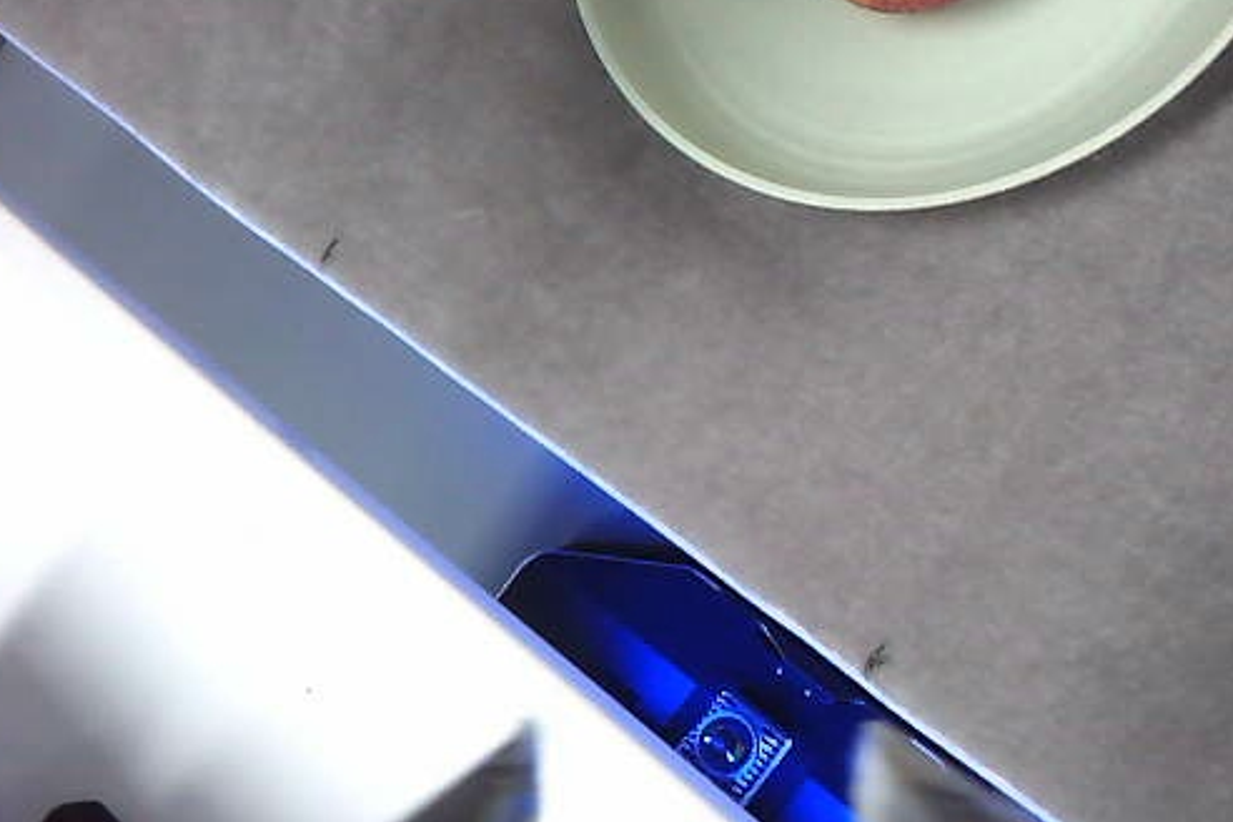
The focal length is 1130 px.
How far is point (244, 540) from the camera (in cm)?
39.2
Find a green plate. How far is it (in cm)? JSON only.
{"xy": [815, 98], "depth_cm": 32.2}
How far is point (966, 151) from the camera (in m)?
0.31
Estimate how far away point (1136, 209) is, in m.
0.30
